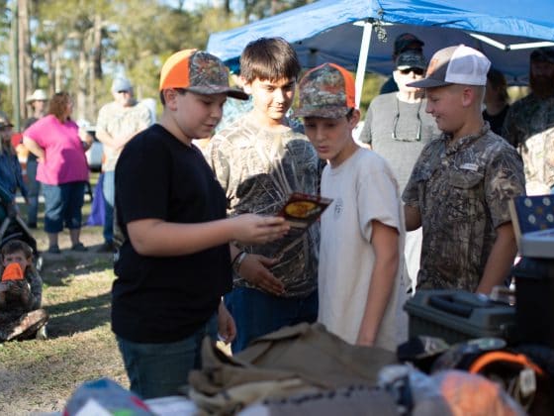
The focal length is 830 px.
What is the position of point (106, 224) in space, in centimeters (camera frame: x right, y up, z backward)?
(-223, -21, -1087)

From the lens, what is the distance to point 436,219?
3.24 m

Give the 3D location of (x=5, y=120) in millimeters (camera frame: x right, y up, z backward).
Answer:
(-4078, 1315, -12511)

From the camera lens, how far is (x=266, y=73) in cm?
348

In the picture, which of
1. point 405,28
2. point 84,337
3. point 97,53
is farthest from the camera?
point 97,53

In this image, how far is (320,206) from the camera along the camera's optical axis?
95.8 inches

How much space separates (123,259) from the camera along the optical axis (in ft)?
8.84

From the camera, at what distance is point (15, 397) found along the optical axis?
5.26 meters

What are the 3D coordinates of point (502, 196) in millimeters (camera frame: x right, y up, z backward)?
(823, 42, -3032)

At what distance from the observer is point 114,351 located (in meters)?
6.28

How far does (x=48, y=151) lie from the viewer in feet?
34.0

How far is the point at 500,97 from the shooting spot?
760 cm

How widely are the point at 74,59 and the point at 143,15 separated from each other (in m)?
15.9

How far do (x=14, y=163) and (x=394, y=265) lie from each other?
10072mm

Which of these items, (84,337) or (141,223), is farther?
(84,337)

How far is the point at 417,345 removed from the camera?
2181 mm

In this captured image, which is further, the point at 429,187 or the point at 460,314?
the point at 429,187

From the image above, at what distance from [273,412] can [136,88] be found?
39.3 m

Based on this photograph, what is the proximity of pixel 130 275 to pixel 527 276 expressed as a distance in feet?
4.08

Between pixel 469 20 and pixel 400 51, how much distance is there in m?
0.72

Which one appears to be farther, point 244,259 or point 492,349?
point 244,259

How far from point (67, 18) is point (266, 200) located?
153 feet

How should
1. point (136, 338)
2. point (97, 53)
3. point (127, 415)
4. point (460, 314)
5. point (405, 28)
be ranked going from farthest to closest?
point (97, 53) → point (405, 28) → point (136, 338) → point (460, 314) → point (127, 415)
